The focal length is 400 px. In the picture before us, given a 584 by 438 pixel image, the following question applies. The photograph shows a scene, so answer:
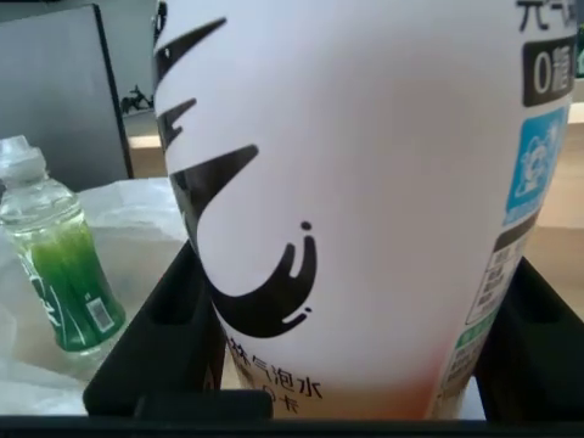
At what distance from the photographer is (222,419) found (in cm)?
5.9

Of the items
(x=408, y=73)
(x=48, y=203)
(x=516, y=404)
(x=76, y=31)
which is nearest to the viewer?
(x=408, y=73)

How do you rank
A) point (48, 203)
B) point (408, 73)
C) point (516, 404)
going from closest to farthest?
point (408, 73), point (516, 404), point (48, 203)

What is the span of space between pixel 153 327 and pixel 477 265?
0.06m

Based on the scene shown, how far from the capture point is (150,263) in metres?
0.48

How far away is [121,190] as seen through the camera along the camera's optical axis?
1.496ft

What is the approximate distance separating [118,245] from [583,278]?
1.578 feet

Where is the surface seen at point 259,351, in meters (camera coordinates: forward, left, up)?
(0.076, 0.006, -0.025)

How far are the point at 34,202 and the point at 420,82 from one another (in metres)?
0.39

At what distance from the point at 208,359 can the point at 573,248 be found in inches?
17.91

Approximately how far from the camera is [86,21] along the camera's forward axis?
1.911 ft

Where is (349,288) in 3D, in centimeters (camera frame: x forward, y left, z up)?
(6.2, -0.9, -1.1)

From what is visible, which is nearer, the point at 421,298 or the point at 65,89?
the point at 421,298

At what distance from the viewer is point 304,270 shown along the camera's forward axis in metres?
0.06

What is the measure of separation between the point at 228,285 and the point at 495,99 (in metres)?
0.05

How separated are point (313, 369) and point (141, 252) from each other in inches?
17.21

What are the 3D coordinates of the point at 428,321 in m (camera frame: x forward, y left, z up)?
(0.065, -0.023, -0.017)

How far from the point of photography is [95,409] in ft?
0.21

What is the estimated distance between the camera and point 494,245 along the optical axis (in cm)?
6.0

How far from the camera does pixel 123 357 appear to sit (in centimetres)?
7.2

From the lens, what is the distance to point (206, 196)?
6.4 cm

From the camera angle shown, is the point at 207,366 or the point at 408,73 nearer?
the point at 408,73
